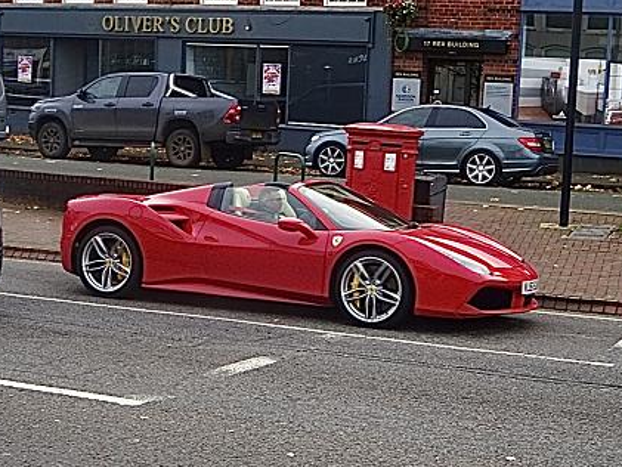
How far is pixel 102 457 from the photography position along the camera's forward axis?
6.11 meters

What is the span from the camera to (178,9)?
98.7 feet

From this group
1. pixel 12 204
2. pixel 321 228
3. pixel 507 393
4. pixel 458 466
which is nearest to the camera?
pixel 458 466

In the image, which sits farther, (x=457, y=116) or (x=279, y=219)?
(x=457, y=116)

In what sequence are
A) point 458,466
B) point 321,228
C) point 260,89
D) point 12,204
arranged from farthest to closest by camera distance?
1. point 260,89
2. point 12,204
3. point 321,228
4. point 458,466

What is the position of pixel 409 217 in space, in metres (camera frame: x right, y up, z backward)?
(1.11, 0.17, -14.04)

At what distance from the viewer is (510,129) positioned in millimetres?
21636

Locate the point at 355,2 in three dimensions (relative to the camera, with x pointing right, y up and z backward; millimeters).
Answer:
(986, 5144, -27896)

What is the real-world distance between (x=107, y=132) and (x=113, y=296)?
13.8m

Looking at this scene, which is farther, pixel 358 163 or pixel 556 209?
pixel 556 209

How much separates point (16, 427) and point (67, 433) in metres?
0.30

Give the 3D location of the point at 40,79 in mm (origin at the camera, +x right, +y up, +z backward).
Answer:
(-6972, 3982, -32507)

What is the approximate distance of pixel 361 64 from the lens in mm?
27631

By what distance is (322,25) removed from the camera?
2802 cm

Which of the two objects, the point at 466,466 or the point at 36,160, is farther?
the point at 36,160

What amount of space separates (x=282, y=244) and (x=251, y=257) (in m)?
0.31

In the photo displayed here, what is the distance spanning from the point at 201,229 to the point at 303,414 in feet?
12.8

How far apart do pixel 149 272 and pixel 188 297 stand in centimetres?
46

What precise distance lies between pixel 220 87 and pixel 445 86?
5713 millimetres

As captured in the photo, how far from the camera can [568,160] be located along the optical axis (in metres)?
15.6

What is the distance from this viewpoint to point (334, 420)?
22.8 feet

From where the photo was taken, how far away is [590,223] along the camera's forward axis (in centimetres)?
1609

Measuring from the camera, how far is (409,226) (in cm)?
1060
